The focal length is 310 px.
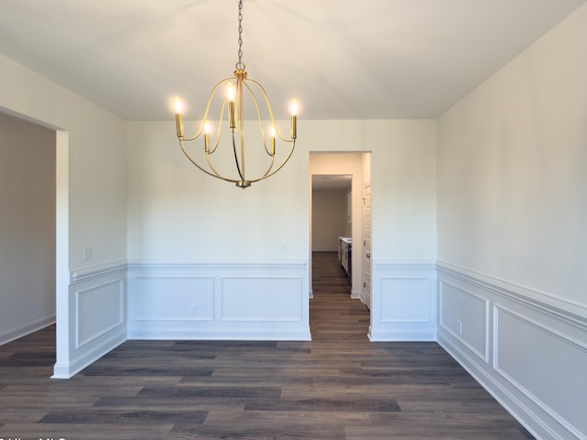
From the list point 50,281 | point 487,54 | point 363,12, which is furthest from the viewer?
point 50,281

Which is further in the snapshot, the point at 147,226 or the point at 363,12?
the point at 147,226

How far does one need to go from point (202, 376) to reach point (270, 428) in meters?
0.92

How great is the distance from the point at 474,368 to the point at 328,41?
2.86 meters

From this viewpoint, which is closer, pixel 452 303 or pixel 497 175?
pixel 497 175

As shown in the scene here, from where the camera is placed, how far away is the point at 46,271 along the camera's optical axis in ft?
12.7

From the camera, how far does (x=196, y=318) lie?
3.56m

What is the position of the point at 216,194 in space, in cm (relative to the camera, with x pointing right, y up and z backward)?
(-88, 29, -354)

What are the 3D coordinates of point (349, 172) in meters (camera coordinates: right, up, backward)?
(0.94, 0.79, -5.32)

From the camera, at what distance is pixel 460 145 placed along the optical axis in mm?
3023

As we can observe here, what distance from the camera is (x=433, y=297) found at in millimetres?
3538

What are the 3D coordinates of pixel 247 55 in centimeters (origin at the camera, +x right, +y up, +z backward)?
(-31, 112, -213)

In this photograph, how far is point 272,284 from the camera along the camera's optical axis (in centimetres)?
357

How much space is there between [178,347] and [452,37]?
3604mm

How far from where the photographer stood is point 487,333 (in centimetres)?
256

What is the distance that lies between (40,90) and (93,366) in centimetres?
244

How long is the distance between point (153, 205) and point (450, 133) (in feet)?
10.8

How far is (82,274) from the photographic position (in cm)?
281

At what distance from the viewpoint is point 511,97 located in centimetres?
228

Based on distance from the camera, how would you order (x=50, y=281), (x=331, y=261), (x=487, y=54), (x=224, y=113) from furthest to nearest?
(x=331, y=261) > (x=50, y=281) > (x=224, y=113) > (x=487, y=54)

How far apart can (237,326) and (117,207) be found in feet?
6.18

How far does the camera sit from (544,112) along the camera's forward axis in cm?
197

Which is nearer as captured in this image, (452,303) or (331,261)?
(452,303)
